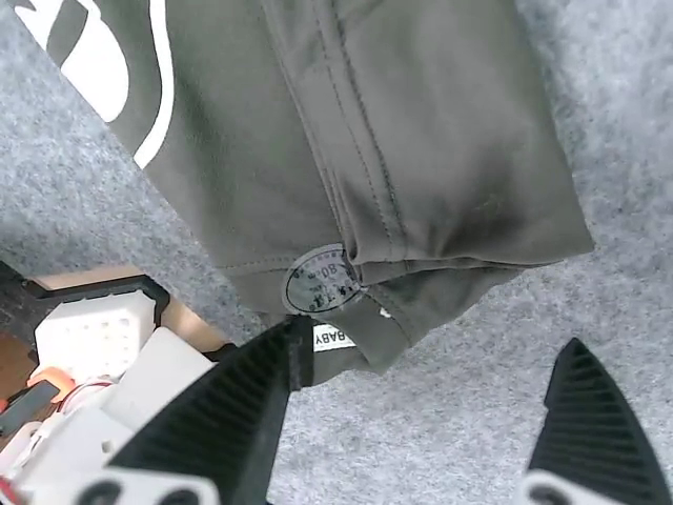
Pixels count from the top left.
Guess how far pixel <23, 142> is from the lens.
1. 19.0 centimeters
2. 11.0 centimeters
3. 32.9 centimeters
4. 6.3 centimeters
1.
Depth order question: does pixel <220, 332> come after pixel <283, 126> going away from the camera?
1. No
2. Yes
2.
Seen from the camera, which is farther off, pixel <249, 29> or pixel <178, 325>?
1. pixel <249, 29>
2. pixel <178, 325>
2.
